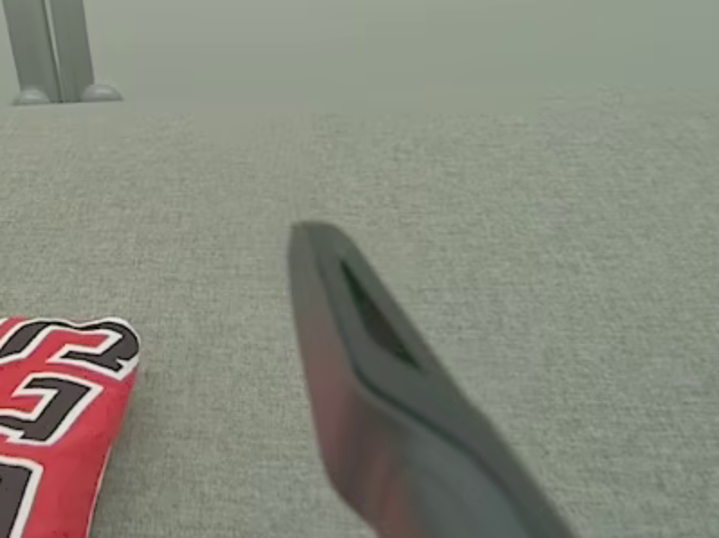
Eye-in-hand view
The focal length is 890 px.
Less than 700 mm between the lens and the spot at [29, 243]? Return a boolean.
True
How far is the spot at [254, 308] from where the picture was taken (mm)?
Approx. 310 mm
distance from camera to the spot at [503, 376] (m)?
Approx. 0.292 m
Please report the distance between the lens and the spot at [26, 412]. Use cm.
Approx. 22.7 cm
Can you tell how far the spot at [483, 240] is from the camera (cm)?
Approx. 35.2 cm
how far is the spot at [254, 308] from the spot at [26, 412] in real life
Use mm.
Approx. 101 mm
